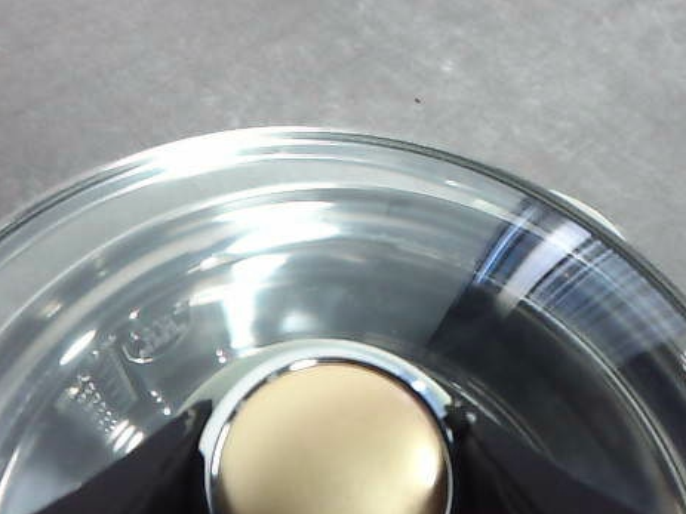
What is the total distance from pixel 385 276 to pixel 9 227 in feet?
0.320

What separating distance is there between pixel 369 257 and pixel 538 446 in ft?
0.219

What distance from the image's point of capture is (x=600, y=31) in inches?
20.00

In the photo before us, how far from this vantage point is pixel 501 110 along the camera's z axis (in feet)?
1.507

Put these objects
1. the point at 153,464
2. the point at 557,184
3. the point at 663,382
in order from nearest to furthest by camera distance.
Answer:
the point at 153,464 → the point at 663,382 → the point at 557,184

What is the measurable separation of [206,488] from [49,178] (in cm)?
34.7

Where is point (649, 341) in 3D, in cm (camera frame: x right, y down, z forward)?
(7.5, 2.1, 16.6)

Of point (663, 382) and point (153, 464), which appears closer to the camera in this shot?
point (153, 464)

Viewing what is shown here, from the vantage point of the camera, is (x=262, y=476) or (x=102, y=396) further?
(x=102, y=396)

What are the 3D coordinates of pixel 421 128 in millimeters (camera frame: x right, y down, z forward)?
(51, -85, 447)

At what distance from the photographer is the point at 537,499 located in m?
0.089

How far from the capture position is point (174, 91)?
447 mm

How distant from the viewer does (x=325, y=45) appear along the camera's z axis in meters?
0.482

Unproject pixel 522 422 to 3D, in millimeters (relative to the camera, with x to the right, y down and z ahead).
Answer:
(47, 44, 177)

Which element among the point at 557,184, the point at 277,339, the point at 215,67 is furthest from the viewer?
the point at 215,67

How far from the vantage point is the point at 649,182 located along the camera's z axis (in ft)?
1.423

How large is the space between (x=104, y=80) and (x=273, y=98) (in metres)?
0.112

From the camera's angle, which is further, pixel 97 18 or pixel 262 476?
pixel 97 18

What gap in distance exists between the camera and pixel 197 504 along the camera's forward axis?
10.8 centimetres

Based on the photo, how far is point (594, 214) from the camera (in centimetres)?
41.8

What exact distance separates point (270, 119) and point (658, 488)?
339 millimetres

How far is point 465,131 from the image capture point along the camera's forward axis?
448mm

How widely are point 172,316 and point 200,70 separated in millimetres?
318
